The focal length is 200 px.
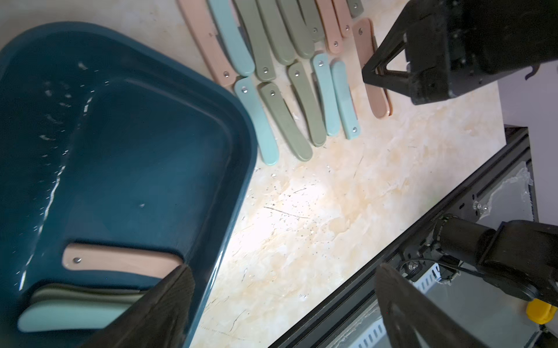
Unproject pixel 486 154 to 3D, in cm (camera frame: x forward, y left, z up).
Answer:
(40.4, -42.6, 2.9)

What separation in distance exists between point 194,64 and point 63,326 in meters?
0.24

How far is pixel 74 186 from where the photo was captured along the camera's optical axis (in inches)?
6.90

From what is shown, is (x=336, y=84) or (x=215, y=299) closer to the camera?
(x=215, y=299)

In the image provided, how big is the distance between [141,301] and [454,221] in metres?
0.44

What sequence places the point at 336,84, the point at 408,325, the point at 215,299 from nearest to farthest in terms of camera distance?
1. the point at 408,325
2. the point at 215,299
3. the point at 336,84

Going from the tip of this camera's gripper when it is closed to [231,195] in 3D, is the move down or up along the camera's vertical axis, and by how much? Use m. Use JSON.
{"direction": "up", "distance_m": 0.027}

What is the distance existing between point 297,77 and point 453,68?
15.3 centimetres

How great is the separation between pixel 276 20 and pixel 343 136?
0.16 m

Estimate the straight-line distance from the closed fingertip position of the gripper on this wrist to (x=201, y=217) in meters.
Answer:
0.15

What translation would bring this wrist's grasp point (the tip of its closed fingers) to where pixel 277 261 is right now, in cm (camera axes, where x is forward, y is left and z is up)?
(16.4, 0.4, -6.4)

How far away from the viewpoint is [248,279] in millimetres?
248

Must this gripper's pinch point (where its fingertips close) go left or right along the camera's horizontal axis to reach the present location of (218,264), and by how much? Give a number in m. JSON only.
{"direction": "left", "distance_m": 0.052}

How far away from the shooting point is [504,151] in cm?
42.3

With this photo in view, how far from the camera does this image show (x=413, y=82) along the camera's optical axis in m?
0.14

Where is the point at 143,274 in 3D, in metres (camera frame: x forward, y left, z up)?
(0.195, 0.137, -0.099)

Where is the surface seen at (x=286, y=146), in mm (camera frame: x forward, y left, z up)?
(247, -8, 27)

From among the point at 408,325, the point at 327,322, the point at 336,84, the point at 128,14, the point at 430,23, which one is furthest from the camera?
the point at 327,322

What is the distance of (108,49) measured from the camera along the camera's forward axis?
0.457 ft

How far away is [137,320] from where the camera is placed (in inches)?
2.66

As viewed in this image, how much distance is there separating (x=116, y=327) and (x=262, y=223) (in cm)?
18.6

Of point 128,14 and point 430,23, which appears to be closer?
point 430,23

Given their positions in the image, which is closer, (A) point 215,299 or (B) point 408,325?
(B) point 408,325

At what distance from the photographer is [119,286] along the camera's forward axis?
0.19m

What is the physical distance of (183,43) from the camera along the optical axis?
0.638 ft

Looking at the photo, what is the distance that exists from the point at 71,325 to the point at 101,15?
0.25m

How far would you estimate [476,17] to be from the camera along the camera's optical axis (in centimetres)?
11.2
